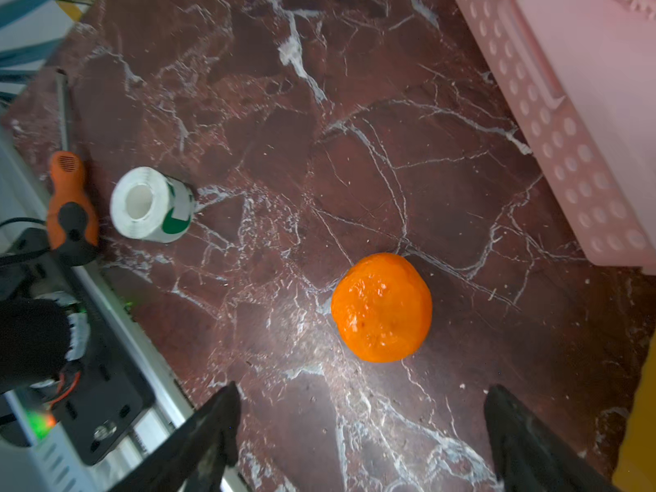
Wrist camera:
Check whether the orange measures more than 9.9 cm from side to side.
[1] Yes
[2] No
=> 2
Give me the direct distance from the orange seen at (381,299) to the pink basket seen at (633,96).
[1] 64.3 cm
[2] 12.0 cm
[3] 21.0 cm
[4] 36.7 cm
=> 3
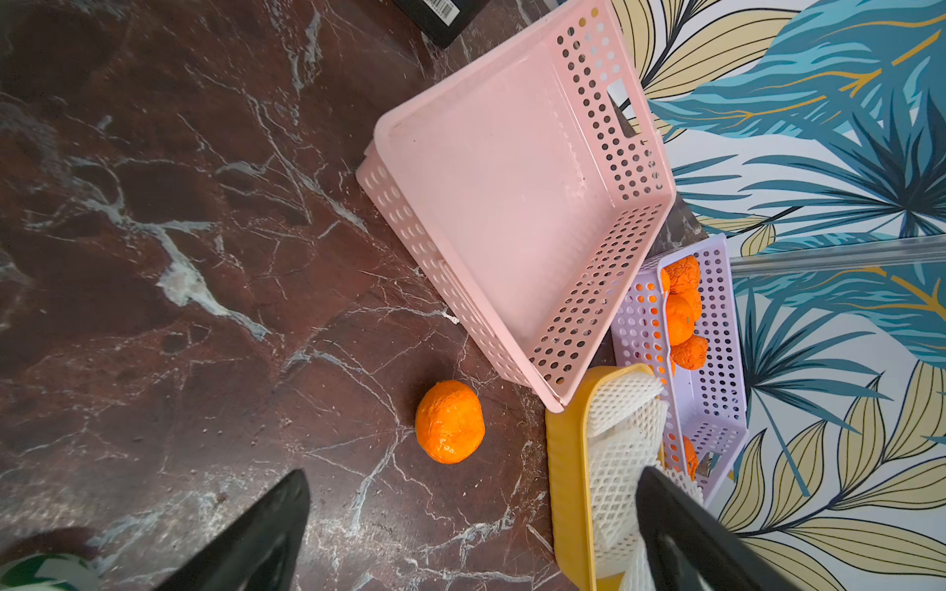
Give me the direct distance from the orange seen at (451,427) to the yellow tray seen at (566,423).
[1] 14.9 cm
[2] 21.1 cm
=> 1
